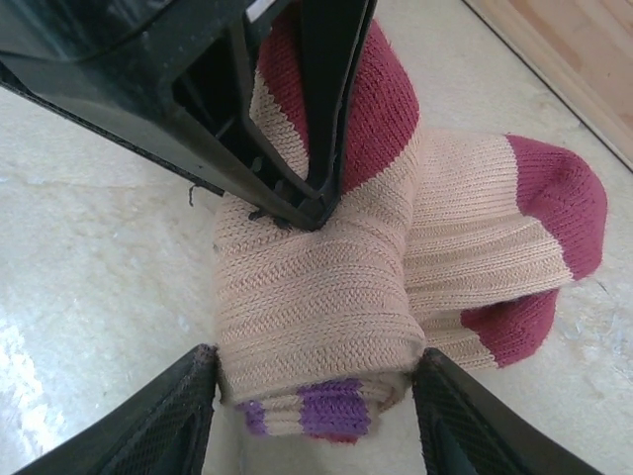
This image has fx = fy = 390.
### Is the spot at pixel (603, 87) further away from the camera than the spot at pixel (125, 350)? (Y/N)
Y

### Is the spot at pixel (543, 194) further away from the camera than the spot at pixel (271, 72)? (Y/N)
Y

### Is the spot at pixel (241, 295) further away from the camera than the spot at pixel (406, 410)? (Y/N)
N

